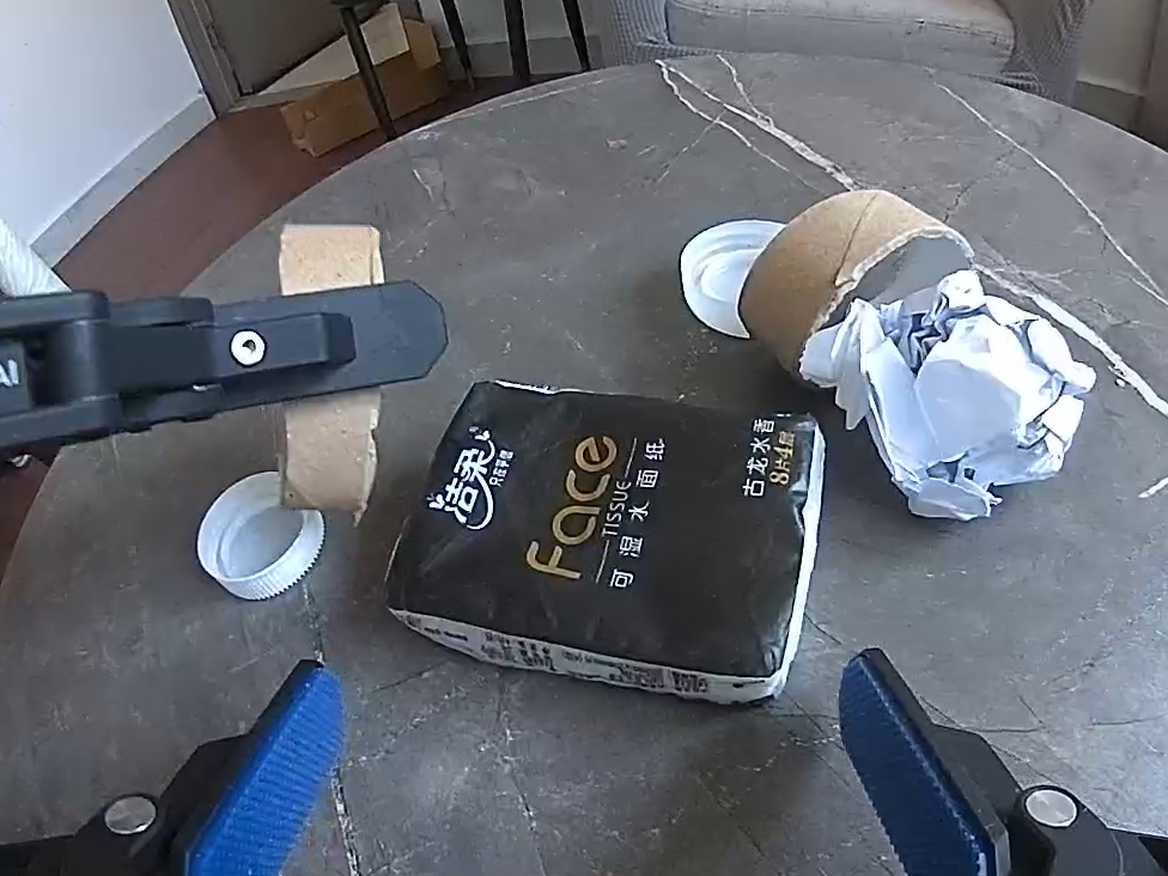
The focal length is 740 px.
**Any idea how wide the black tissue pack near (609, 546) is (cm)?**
Close to 7.3 cm.

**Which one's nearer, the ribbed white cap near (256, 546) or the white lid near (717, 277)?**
The ribbed white cap is nearer the lens.

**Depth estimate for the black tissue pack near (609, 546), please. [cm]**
Estimated at 12.9 cm.

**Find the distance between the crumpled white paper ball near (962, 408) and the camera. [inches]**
About 4.9 in.

